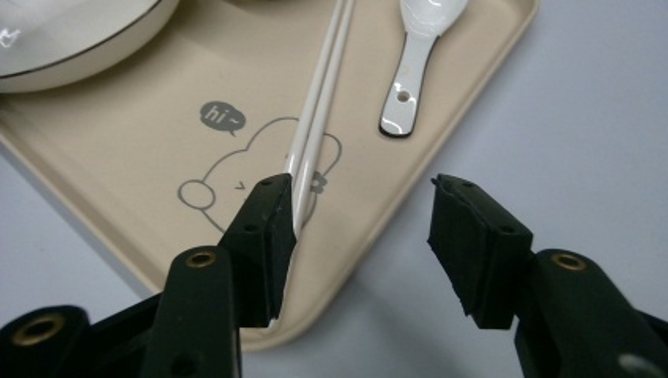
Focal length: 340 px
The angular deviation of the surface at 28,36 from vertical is 89°.
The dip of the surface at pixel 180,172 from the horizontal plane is 1°.
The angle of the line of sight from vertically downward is 31°.
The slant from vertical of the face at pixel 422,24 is 88°.
